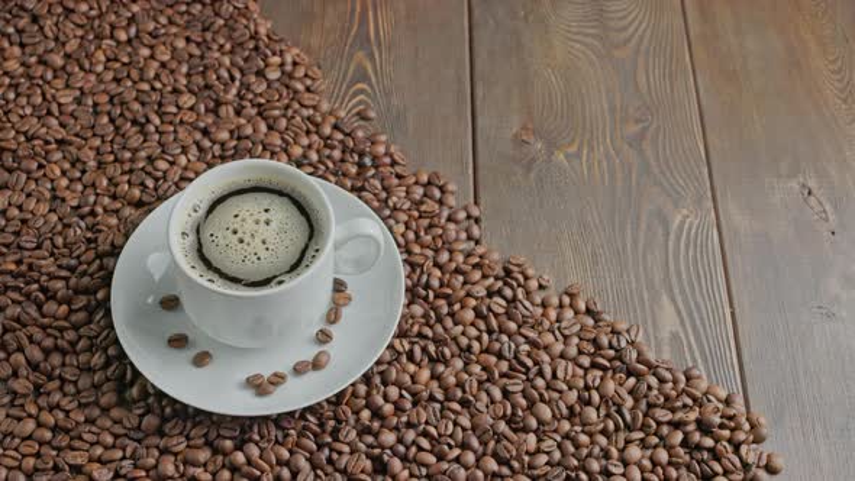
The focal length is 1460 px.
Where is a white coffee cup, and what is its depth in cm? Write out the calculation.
Location: (270, 300)
Edge pixels: (180, 296), (377, 223)
Span in pixels = √((377 − 180)² + (296 − 223)²) = 210 px
Real span ≈ 10.1 cm
Distance = focal length × real span / span in pixels = 1460 × 10.1 / 210 = 70.2 cm
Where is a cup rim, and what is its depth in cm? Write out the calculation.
Location: (236, 167)
Edge pixels: (167, 241), (331, 210)
Span in pixels = √((331 − 167)² + (241 − 210)²) = 167 px
Real span ≈ 8.1 cm
Distance = focal length × real span / span in pixels = 1460 × 8.1 / 167 = 70.8 cm
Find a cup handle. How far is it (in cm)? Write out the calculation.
Location: (357, 257)
Edge pixels: (345, 274), (368, 219)
Span in pixels = √((368 − 345)² + (274 − 219)²) = 60 px
Real span ≈ 2.9 cm
Distance = focal length × real span / span in pixels = 1460 × 2.9 / 60 = 70.6 cm
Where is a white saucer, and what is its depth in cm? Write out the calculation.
Location: (241, 362)
Edge pixels: (116, 328), (394, 328)
Span in pixels = 394 − 116 = 278 px
Real span ≈ 13.9 cm
Distance = focal length × real span / span in pixels = 1460 × 13.9 / 278 = 73.0 cm
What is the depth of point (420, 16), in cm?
93.0
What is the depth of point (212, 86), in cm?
86.8
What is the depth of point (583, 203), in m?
0.855
